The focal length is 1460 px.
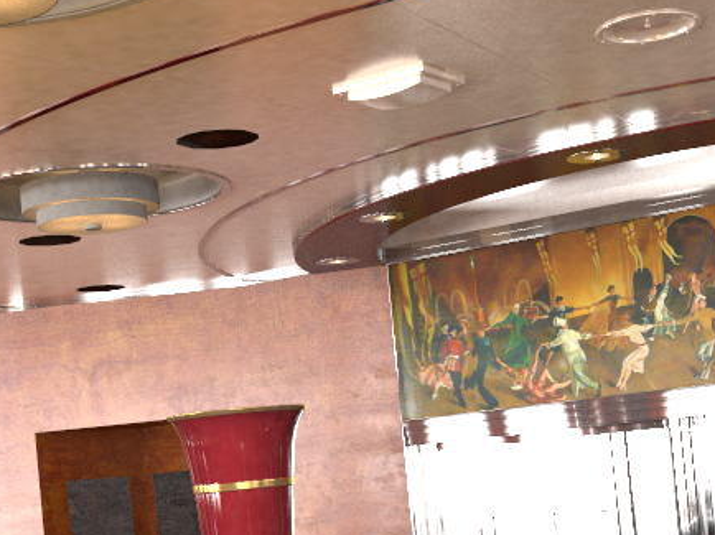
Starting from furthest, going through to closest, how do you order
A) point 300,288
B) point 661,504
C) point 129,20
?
point 300,288
point 661,504
point 129,20

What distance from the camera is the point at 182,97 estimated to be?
6849 millimetres

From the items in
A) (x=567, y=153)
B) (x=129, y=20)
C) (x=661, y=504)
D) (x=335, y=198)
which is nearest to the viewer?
(x=129, y=20)

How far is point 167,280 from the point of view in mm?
12591

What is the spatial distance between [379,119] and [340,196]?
2.00 metres

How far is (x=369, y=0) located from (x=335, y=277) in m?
6.89

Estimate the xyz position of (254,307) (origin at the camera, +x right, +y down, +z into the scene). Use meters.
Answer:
(-0.90, 0.35, 12.89)

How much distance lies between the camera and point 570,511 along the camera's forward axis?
11.6 metres

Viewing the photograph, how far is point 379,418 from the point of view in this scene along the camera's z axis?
40.3 feet

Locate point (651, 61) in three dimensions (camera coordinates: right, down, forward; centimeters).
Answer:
(138, -96, 692)

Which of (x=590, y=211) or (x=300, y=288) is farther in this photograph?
(x=300, y=288)

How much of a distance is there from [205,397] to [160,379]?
17.0 inches

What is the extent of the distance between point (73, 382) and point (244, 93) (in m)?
6.78

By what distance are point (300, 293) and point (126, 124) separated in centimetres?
549

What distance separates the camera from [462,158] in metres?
8.71

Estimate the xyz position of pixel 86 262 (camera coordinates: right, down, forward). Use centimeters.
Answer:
(-205, -3, 1125)

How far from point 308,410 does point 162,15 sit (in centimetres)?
716

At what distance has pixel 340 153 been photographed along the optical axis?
27.2ft

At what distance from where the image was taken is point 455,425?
11942 mm

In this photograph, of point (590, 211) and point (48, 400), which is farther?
point (48, 400)

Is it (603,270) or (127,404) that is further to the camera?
(127,404)

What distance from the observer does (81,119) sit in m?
7.07

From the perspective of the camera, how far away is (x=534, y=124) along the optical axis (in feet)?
26.2
